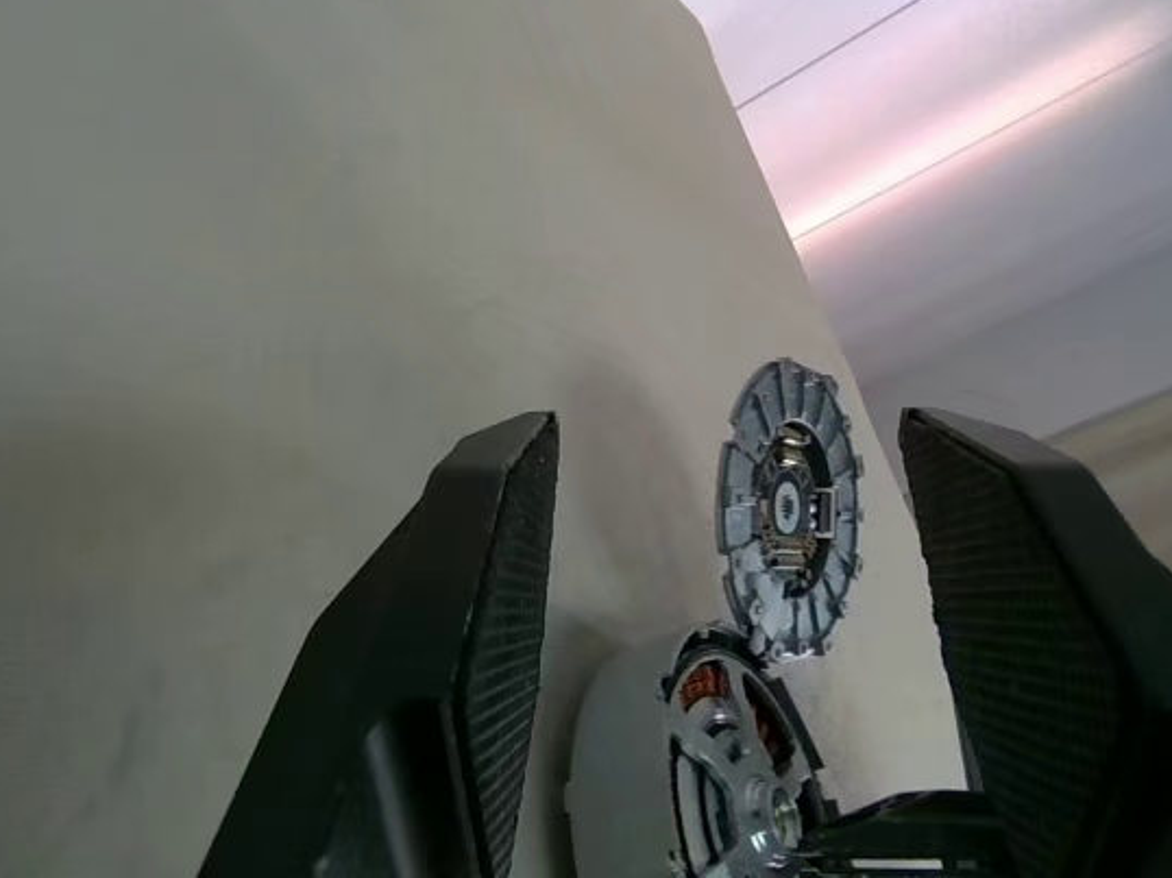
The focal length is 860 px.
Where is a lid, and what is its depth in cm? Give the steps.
Pixel: (789, 465)
Opposite edges: (789, 360), (789, 656)
Size in the image = 656 − 360 = 296 px
True size ≈ 9.2 cm
Depth = focal length × true size / size in the image = 860 × 9.2 / 296 = 26.7 cm
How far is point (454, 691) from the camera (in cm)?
6.2
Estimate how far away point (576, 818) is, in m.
0.186
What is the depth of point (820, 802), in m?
0.237
